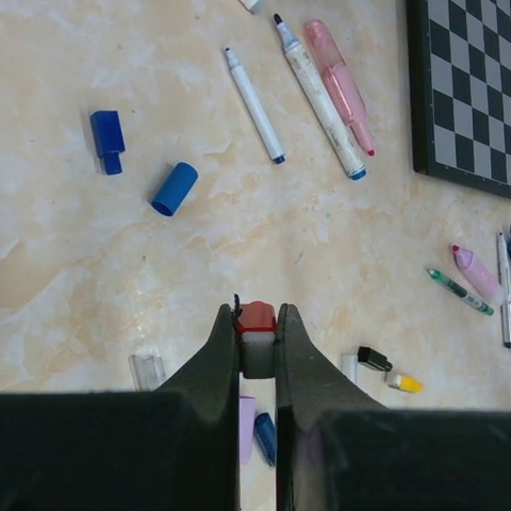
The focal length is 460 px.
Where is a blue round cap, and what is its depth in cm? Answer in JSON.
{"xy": [174, 188], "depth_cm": 26.7}
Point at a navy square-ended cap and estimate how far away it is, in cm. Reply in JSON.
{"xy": [108, 138], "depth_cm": 24.7}
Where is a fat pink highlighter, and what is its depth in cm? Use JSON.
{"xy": [340, 80], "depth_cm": 36.5}
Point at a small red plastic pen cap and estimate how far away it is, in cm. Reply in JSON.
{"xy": [257, 315], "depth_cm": 13.1}
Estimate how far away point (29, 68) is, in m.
0.236
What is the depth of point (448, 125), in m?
0.445
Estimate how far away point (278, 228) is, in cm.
33.0
